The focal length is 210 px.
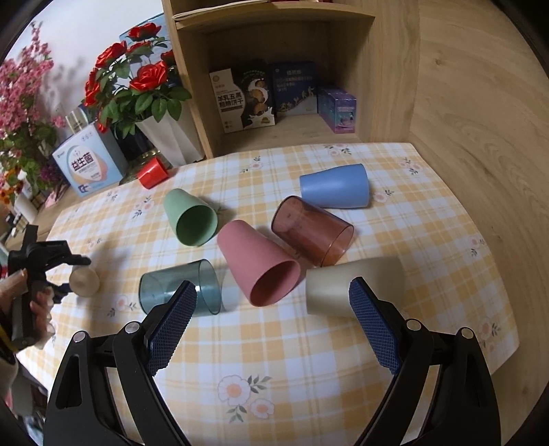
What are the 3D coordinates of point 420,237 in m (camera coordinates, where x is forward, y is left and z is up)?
(0.281, -0.239, -0.015)

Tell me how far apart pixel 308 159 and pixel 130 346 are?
451 mm

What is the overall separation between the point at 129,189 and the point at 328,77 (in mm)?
753

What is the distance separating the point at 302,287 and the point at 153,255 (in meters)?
0.252

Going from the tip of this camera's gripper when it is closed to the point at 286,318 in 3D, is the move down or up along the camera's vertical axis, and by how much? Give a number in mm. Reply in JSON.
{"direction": "down", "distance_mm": 72}

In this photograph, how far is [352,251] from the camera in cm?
28.4

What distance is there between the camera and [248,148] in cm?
55.2

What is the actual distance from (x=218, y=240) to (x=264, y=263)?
95mm

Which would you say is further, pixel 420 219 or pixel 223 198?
pixel 223 198

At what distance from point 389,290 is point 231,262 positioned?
0.572 feet

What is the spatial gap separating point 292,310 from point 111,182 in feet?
2.353

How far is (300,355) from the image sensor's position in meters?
0.206

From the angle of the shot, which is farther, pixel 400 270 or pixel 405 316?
pixel 405 316

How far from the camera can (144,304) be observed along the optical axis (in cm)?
20.7

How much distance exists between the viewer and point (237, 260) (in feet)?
0.759

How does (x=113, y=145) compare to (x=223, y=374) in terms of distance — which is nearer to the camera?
(x=223, y=374)

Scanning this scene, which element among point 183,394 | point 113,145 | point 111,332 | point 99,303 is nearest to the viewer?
point 183,394

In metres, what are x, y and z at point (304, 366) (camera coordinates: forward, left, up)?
(0.197, -0.037, -0.153)

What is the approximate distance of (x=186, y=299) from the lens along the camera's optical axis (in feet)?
0.323

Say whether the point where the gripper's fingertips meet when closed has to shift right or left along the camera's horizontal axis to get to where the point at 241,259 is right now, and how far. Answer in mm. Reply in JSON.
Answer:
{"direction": "left", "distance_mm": 33}

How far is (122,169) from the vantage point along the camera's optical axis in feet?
1.887

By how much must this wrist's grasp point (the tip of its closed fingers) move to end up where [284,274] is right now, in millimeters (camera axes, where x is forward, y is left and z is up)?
(133, -15, -22)

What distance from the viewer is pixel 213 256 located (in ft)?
1.011

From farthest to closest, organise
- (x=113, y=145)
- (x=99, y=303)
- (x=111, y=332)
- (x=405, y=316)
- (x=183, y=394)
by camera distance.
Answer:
(x=113, y=145)
(x=99, y=303)
(x=111, y=332)
(x=405, y=316)
(x=183, y=394)

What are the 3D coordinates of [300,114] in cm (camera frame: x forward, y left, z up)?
(67.4, -10.5, 40.4)

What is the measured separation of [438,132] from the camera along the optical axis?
13.20 inches

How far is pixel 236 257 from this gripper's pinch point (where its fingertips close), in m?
0.112
